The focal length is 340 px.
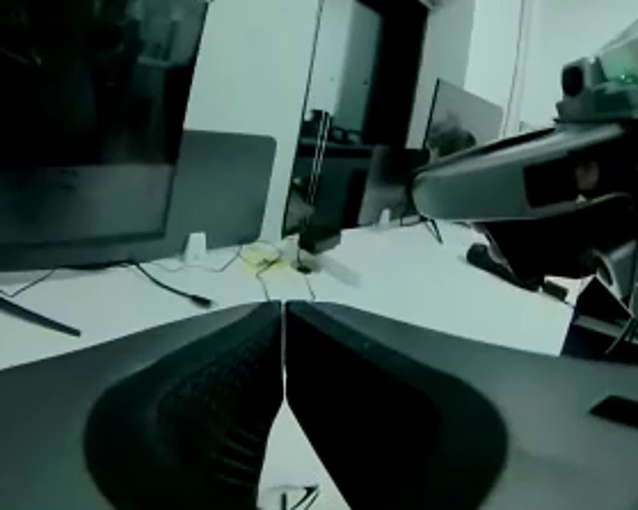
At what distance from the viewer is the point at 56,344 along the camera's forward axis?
0.39m

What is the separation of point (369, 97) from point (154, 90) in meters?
1.33

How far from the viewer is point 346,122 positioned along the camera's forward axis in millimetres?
1457

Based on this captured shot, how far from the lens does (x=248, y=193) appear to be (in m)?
0.70

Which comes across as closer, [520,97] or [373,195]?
[373,195]

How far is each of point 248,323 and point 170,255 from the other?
1.986ft

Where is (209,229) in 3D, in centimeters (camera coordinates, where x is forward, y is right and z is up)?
(68.1, -22.0, 4.4)

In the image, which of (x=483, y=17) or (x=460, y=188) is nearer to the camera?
(x=460, y=188)

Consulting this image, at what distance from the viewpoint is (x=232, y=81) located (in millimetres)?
796

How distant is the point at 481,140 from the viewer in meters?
1.22

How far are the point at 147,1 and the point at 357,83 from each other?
1.26 m

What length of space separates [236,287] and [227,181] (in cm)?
20.3

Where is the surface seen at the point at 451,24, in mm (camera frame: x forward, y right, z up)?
(1425, 710, 1109)

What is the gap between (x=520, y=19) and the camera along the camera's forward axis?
2052 millimetres

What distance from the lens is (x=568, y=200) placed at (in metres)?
0.14

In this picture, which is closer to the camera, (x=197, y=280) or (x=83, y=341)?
(x=83, y=341)

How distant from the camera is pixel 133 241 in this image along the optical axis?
481 mm
